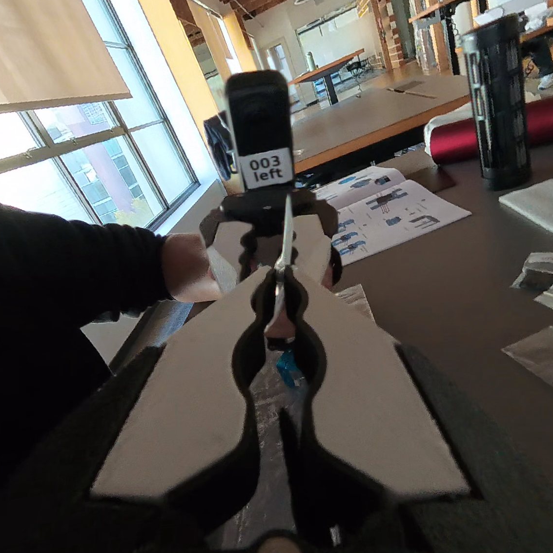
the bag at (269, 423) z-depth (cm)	29
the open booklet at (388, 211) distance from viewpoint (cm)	58
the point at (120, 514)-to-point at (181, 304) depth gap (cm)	275
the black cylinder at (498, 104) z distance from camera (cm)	47
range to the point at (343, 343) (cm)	9
